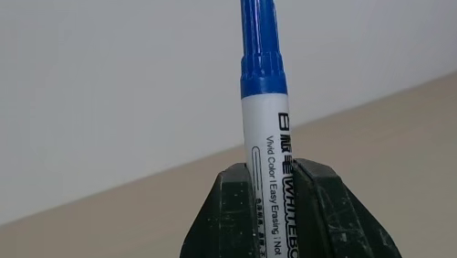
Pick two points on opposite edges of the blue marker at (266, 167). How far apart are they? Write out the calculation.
Physical size ~ 1.1 cm
Opposite edges: (248, 169), (292, 165)
Size in the image = sqrt((292 - 248)**2 + (169 - 165)**2) = 44 px
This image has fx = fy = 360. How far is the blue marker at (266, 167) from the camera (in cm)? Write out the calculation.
Distance from the camera = focal length * physical size / size in the image = 360 * 1.1 / 44 = 9.0 cm
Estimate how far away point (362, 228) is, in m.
0.066
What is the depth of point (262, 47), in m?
0.098
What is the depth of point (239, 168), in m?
0.092
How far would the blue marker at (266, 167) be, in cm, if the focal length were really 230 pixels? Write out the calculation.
Distance from the camera = focal length * physical size / size in the image = 230 * 1.1 / 44 = 5.8 cm
